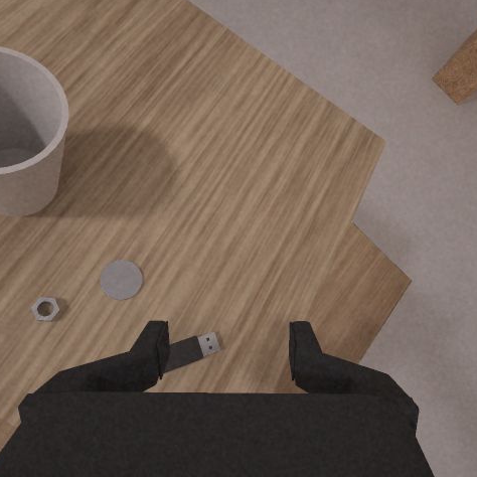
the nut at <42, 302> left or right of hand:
Left.
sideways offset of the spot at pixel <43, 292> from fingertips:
4.5 in left.
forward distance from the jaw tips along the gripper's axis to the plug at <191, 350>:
3.3 in.
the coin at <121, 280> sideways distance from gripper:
2.9 in left.
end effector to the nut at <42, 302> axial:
3.0 in.
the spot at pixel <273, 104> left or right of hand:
Right.
